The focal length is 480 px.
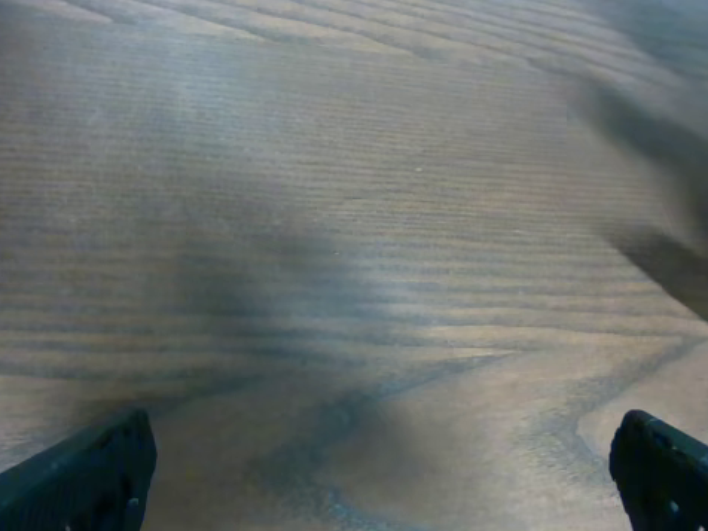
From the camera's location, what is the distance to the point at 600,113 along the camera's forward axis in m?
0.299

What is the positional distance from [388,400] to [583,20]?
0.319 metres

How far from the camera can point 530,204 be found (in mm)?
252

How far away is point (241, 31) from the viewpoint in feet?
0.858

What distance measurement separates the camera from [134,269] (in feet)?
0.628

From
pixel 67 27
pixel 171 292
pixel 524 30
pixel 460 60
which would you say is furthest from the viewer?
pixel 524 30

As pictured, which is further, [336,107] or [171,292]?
[336,107]

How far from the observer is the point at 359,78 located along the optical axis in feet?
0.872

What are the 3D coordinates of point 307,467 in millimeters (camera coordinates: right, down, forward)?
(-16, 72, 173)

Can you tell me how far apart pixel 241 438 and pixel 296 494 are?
28 mm

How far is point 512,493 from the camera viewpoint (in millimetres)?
184

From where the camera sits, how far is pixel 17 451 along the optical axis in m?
0.158

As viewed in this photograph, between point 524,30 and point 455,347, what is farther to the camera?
point 524,30

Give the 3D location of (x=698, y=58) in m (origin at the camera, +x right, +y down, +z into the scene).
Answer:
(0.266, -0.160, 0.356)

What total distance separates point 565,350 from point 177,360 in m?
0.166

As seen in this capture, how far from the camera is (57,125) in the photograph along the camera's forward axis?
212mm

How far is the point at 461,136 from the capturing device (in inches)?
10.34

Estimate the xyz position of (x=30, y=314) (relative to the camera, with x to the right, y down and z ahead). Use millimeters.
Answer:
(-115, 17, 176)

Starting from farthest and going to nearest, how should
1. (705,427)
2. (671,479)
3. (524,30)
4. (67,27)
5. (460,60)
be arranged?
(524,30) → (460,60) → (67,27) → (705,427) → (671,479)

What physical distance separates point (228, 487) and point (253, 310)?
0.212 feet

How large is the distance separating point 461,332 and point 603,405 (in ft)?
0.235

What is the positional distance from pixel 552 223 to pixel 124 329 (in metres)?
0.206
